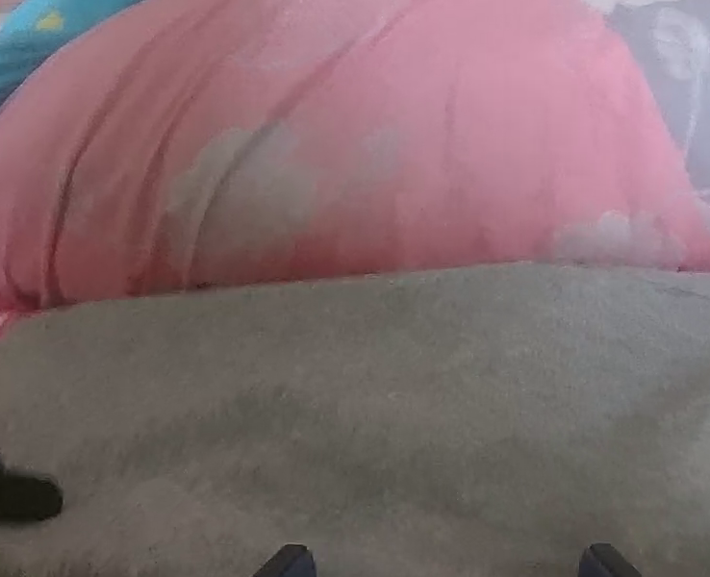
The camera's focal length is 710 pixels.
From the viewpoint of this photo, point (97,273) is 45.3 centimeters away.
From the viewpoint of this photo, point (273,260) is 41.7 centimeters away.
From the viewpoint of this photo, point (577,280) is 28.4 centimeters away.
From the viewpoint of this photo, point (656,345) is 23.0 centimeters away.
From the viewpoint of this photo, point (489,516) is 15.3 centimeters away.
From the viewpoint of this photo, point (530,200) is 39.5 centimeters away.
